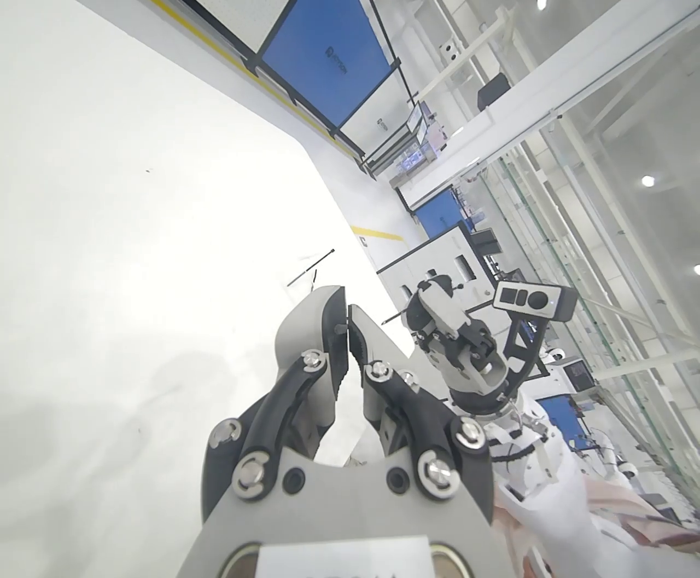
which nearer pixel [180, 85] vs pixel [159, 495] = pixel [159, 495]
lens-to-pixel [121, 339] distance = 166 millimeters
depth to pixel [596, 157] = 2964 millimeters
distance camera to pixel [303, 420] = 83 millimeters
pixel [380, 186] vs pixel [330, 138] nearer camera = pixel [330, 138]
